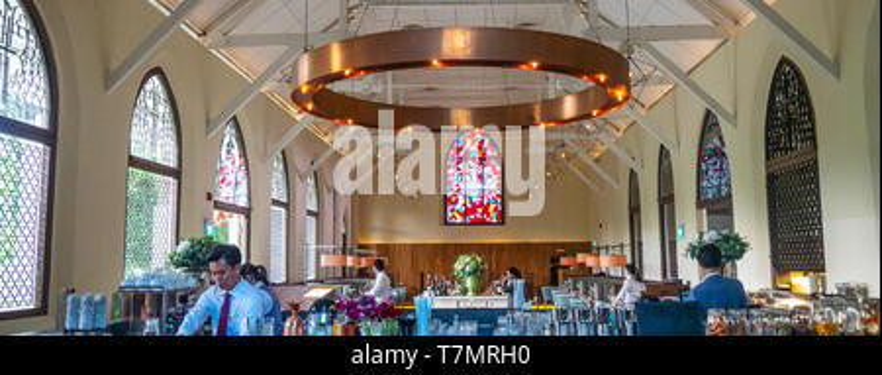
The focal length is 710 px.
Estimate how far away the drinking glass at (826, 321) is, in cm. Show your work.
Opposite edges: (826, 307), (826, 335)
Physical size ≈ 10.3 cm
Apparent size = 335 - 307 = 28 px
Depth = focal length × physical size / apparent size = 710 × 10.3 / 28 = 261.2 cm
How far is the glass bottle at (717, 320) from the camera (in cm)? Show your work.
Opposite edges: (716, 309), (716, 335)
Physical size ≈ 10.1 cm
Apparent size = 335 - 309 = 26 px
Depth = focal length × physical size / apparent size = 710 × 10.1 / 26 = 275.8 cm
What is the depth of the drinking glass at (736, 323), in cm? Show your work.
Opposite edges: (737, 309), (737, 335)
Physical size ≈ 9.7 cm
Apparent size = 335 - 309 = 26 px
Depth = focal length × physical size / apparent size = 710 × 9.7 / 26 = 264.9 cm
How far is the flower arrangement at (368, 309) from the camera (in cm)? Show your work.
Opposite edges: (336, 310), (400, 308)
Physical size ≈ 30.1 cm
Apparent size = √((400 - 336)² + (310 - 308)²) = 64 px
Depth = focal length × physical size / apparent size = 710 × 30.1 / 64 = 333.9 cm
